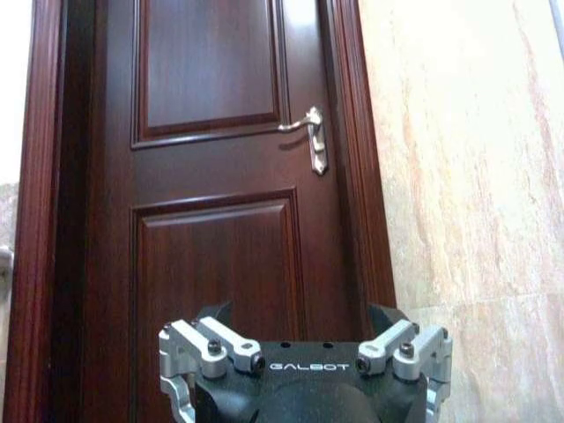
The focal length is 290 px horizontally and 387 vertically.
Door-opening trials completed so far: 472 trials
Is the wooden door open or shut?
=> The wooden door looks shut.
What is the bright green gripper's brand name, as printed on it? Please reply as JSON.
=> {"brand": "GALBOT", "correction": "The gripper is black and silver, not bright green."}
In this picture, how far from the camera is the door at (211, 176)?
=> About 76.2cm.
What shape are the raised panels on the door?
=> The panels are rectangular.
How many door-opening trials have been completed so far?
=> 472 trials
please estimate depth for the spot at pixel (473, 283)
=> About 61.9cm.
